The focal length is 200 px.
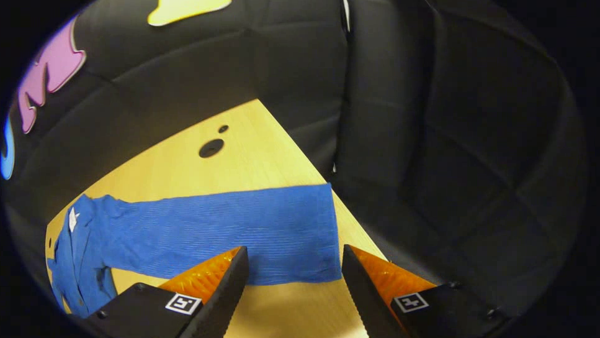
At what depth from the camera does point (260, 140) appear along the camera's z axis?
335mm

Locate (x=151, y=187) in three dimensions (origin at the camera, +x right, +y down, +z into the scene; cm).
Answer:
(-27.3, 3.7, 29.0)

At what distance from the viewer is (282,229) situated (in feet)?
0.66

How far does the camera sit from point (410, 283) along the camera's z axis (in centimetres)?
8.0

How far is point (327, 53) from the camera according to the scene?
420mm

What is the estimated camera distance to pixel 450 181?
0.44m

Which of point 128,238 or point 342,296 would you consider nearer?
point 342,296

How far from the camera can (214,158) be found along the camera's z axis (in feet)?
1.05

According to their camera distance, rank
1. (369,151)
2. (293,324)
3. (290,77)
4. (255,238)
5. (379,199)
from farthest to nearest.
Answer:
(379,199) > (369,151) > (290,77) > (255,238) > (293,324)

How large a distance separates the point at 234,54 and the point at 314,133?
1.195 ft

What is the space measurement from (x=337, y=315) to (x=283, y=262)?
0.08m

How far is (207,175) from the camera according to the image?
28.9 centimetres

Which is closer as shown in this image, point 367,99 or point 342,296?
point 342,296

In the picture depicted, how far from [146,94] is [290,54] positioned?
1.122ft

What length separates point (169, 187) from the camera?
0.28 meters

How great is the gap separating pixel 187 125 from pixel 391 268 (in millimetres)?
507

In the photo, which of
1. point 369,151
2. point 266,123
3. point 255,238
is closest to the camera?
point 255,238

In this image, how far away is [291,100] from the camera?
0.49m

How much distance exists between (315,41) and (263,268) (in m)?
0.51

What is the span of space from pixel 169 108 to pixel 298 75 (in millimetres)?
323

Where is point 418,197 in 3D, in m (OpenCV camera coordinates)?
(0.403, 0.104, 0.582)

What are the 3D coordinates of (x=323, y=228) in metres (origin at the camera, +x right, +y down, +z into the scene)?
(0.025, 0.069, 0.194)

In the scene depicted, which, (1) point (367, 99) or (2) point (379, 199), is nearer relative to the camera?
(1) point (367, 99)
